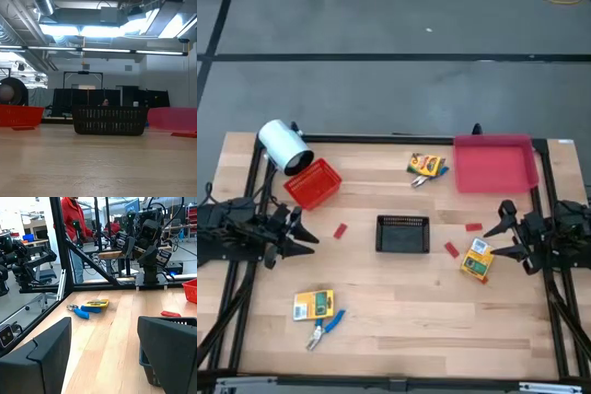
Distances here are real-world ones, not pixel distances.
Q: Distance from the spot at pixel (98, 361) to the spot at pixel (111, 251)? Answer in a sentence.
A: The 3D distance between the spot at pixel (111, 251) and the spot at pixel (98, 361) comes to 177.6 cm.
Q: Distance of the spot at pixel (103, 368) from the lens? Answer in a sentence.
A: The camera depth at the spot at pixel (103, 368) is 34.2 cm.
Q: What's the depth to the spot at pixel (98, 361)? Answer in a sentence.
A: In this image, the depth of the spot at pixel (98, 361) is roughly 36.3 cm.
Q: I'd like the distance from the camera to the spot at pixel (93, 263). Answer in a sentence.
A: The range from the camera to the spot at pixel (93, 263) is 75.3 cm.
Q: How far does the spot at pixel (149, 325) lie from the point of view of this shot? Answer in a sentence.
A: As far as I can tell, the spot at pixel (149, 325) is 9.1 cm from the camera.
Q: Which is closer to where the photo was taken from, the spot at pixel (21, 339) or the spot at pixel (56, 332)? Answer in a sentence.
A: Of the spot at pixel (21, 339) and the spot at pixel (56, 332), the shallower in depth is the spot at pixel (56, 332).
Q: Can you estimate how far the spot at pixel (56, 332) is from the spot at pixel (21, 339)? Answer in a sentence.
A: The spot at pixel (56, 332) lies at a distance from the spot at pixel (21, 339) of about 45.6 cm.
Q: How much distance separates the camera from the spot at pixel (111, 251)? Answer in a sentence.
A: The spot at pixel (111, 251) appears at a camera distance of 201.9 cm.
